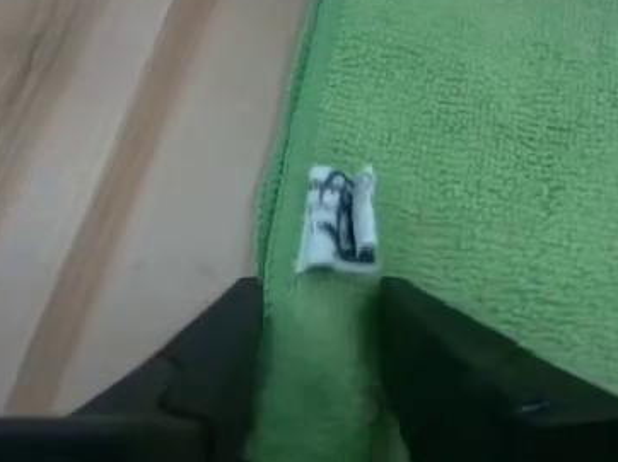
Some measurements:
A grasp on the small white care label requires a jaw opening of about 14 mm.
Relative to the camera, the small white care label sits at a depth of 116 mm.
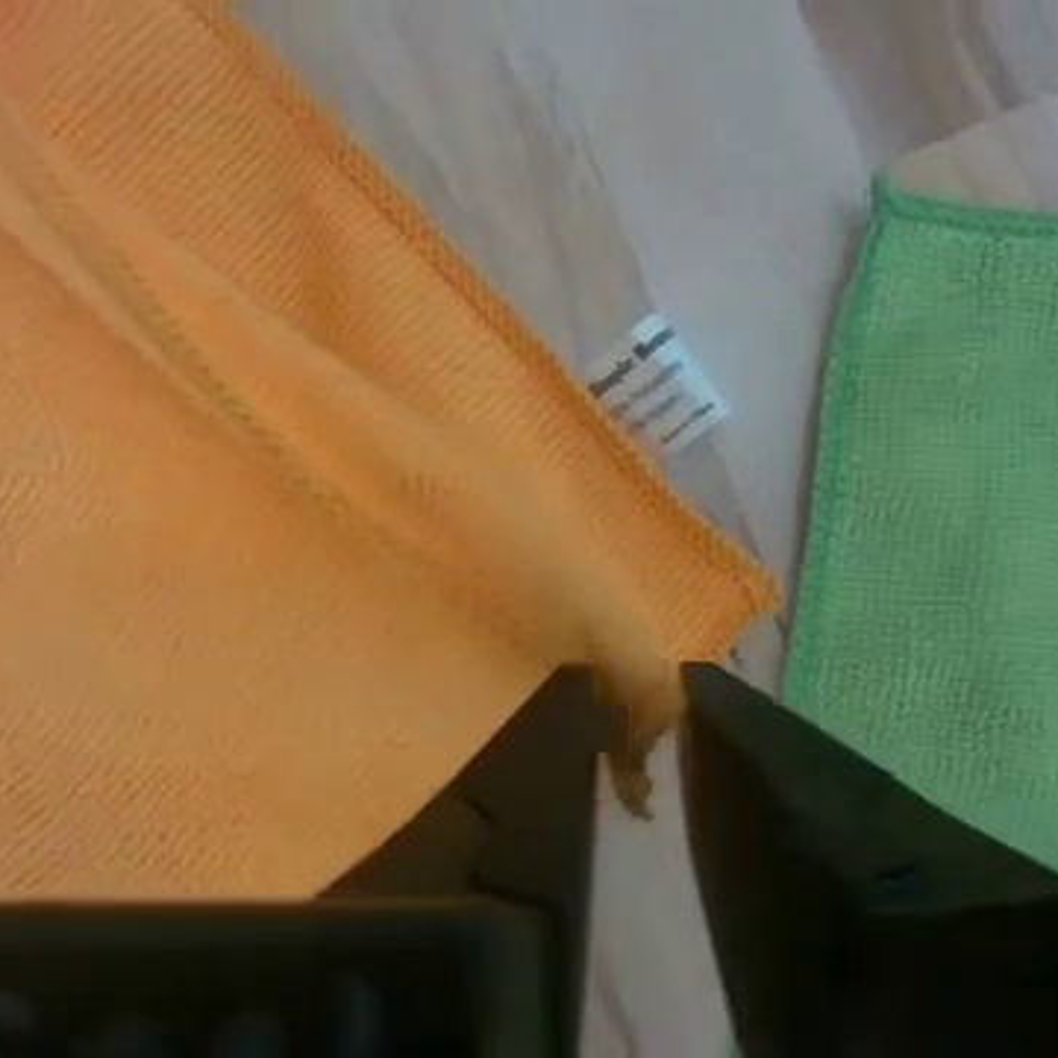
A grasp on the white tag requires a jaw opening of about 21 mm.
Relative to the camera, the white tag sits at a depth of 166 mm.
